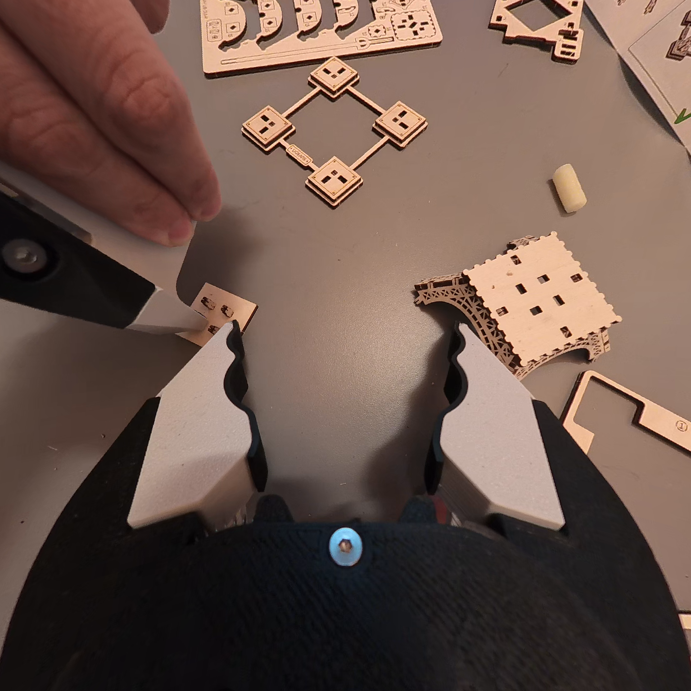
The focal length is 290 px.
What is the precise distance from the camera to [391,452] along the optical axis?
135mm

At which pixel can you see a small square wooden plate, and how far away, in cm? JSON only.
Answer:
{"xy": [228, 311], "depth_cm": 15.3}

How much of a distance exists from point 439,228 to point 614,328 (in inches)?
4.07

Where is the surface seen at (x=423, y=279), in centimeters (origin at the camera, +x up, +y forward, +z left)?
(3.6, 15.7, -4.2)

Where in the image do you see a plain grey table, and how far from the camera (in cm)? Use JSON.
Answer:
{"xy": [337, 374], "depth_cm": 14.5}

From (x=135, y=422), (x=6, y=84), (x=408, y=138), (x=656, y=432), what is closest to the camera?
(x=6, y=84)

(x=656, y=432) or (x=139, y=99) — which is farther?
(x=656, y=432)

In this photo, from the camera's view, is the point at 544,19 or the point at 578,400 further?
the point at 544,19

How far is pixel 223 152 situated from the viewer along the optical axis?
18.2 centimetres

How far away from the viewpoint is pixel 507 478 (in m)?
0.065

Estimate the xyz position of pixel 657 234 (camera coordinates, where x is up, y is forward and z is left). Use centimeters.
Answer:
(6.1, 16.0, -17.2)

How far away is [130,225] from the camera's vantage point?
8.4cm

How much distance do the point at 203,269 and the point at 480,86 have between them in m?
0.214

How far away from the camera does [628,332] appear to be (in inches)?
5.78

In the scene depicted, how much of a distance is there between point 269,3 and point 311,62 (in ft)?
0.215

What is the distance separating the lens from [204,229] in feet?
0.551

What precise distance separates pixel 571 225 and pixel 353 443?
17.0cm

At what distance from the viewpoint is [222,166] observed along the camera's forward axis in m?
0.179

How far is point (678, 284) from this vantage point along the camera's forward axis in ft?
0.501
